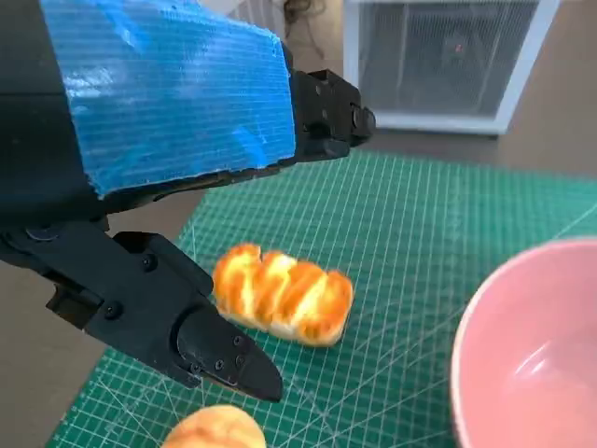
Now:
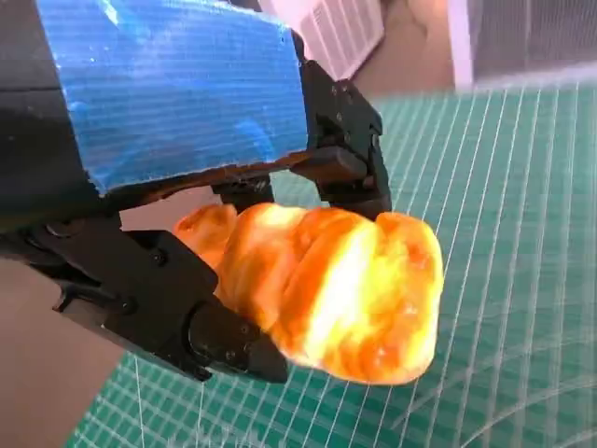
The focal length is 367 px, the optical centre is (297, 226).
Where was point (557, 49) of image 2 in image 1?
[418, 99]
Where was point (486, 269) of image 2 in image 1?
[370, 263]
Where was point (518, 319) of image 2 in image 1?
[384, 289]
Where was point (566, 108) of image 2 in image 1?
[415, 175]
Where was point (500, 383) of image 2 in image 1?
[375, 320]
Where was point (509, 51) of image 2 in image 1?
[386, 93]
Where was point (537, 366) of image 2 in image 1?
[392, 311]
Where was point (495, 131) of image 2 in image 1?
[379, 182]
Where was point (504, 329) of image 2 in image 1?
[378, 294]
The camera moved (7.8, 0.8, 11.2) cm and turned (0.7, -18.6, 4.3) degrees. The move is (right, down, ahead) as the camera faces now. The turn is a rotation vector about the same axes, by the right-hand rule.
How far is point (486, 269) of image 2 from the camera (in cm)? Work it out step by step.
Same point in image 1: (370, 263)
Lens distortion: small
With the camera's turn undone = (370, 263) rotated by (-0.7, 18.6, -4.3) degrees = (511, 262)
Shift in x = 511 - 486 = 25 px
Pixels from centre = 511 - 297 = 214 px
Depth = (focal length · move right - pixels from centre · move ahead) / shift = (367 · 7.8 - 214 · 11.2) / 25 = (2862.6 - 2396.8) / 25 = 465.8 / 25 = 18.6 cm
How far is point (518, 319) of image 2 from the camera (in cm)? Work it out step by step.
Same point in image 1: (384, 289)
Lens distortion: small
With the camera's turn undone = (384, 289) rotated by (-0.7, 18.6, -4.3) degrees = (532, 291)
Shift in y = 291 - 319 = -28 px
Pixels from centre = 291 - 226 = 65 px
Depth = (focal length · move down - pixels from centre · move ahead) / shift = (367 · 0.8 - 65 · 11.2) / (-28) = (293.6 - 728) / (-28) = -434.4 / (-28) = 15.5 cm
